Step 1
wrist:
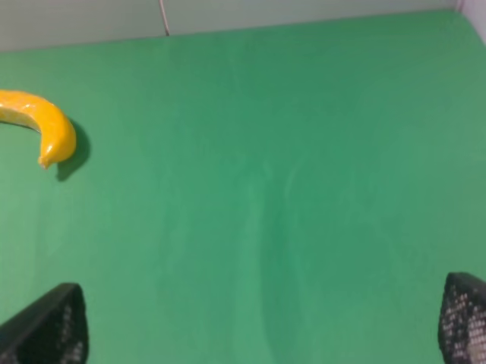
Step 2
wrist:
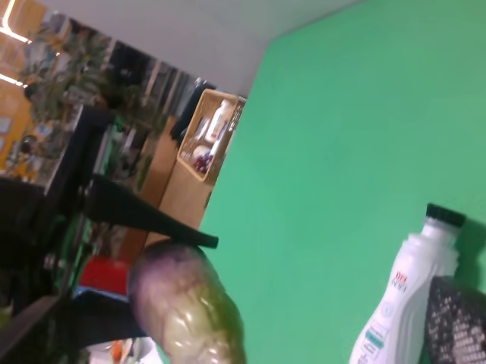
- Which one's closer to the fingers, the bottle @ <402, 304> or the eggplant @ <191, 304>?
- Considering the bottle @ <402, 304> and the eggplant @ <191, 304>, the one nearest the gripper tips turns out to be the eggplant.
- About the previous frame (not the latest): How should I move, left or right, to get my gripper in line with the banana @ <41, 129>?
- Relative to the end effector, the banana @ <41, 129> falls on the left.
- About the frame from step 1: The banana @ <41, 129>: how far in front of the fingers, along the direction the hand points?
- The forward distance from the fingertips along the gripper's axis to the banana @ <41, 129> is 365 mm.
